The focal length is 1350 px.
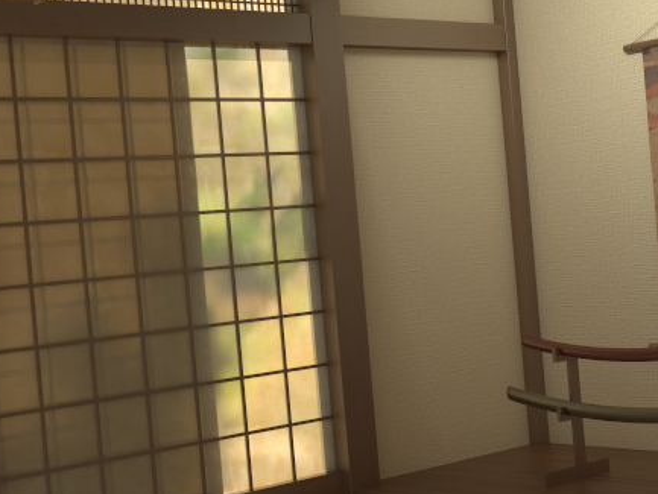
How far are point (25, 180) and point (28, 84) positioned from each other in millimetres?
390

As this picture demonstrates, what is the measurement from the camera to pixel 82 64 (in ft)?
18.2

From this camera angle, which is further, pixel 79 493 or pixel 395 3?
pixel 395 3

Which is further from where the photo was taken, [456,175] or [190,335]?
[456,175]

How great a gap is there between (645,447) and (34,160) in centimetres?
338

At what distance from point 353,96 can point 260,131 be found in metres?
0.60

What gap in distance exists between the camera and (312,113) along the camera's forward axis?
6324 mm

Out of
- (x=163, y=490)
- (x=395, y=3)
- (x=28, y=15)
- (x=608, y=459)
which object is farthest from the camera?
(x=395, y=3)

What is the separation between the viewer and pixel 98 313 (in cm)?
554

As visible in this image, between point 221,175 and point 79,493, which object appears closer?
point 79,493

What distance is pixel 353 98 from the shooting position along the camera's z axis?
654 centimetres

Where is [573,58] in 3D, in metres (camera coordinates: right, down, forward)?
(1.24, -0.96, 6.97)

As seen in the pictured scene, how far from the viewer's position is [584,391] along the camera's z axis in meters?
7.05

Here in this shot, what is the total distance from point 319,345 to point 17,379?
1.60m

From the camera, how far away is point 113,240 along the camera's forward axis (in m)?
5.61

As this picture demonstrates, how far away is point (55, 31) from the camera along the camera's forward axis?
5379 millimetres

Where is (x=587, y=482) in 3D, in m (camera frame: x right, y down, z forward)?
(1.14, 1.05, 6.06)

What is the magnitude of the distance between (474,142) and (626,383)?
4.77 feet

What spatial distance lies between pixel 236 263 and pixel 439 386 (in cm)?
140

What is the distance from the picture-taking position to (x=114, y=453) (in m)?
5.56

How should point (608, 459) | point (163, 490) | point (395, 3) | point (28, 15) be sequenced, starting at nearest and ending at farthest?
point (28, 15) → point (163, 490) → point (608, 459) → point (395, 3)

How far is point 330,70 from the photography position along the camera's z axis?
250 inches

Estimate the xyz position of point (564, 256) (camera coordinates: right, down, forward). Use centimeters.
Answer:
(122, 5, 709)
